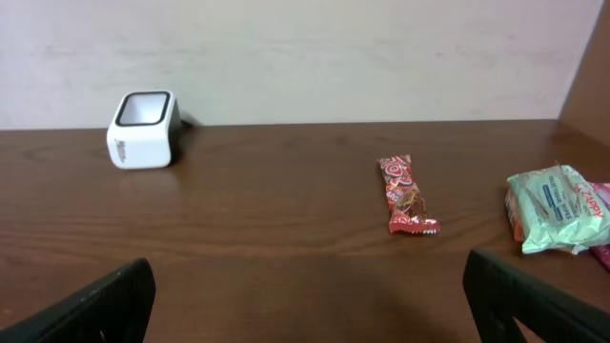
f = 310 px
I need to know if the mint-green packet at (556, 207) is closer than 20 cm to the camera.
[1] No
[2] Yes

1

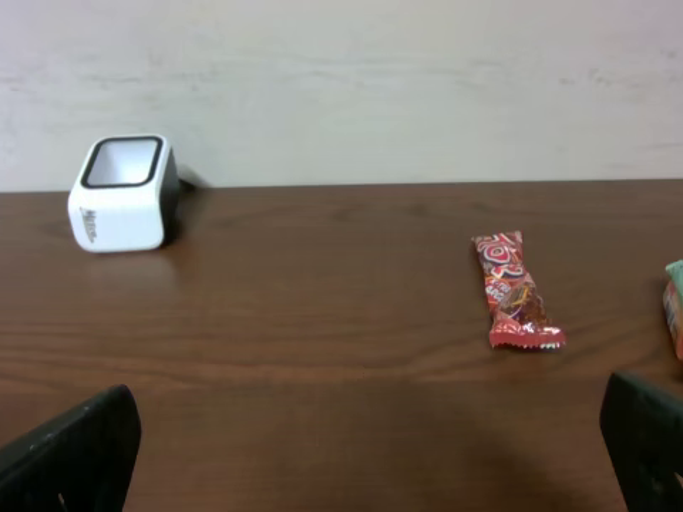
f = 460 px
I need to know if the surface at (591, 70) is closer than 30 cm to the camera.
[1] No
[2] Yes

1

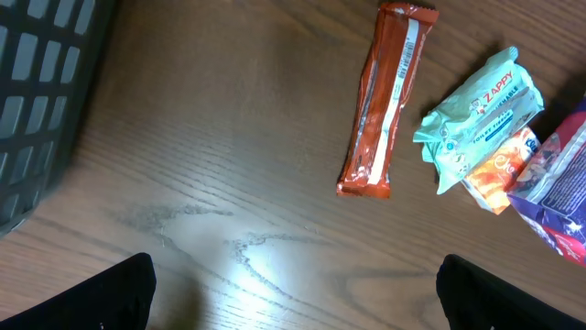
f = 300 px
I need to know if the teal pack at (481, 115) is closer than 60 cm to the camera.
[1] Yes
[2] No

1

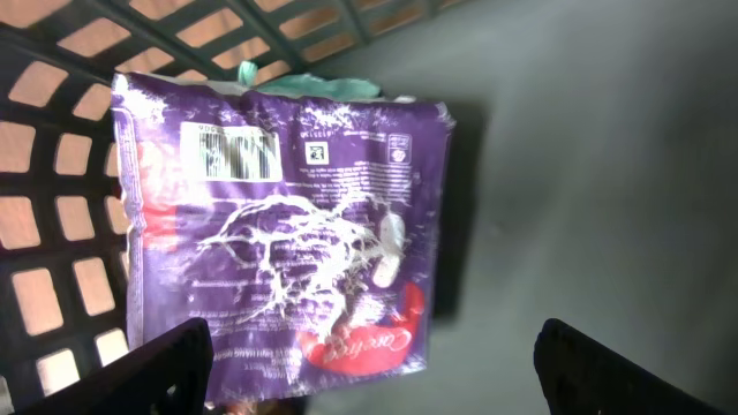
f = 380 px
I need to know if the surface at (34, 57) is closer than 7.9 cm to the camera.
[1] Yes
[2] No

2

